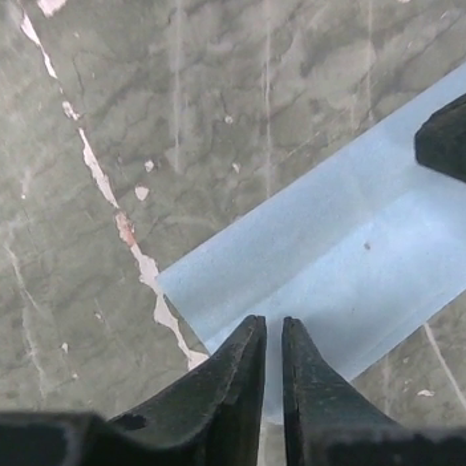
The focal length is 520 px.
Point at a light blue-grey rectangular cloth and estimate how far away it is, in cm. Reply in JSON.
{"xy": [373, 239], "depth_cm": 18.0}
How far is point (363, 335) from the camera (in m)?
0.182
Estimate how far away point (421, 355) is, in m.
0.189
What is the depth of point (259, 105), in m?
0.167
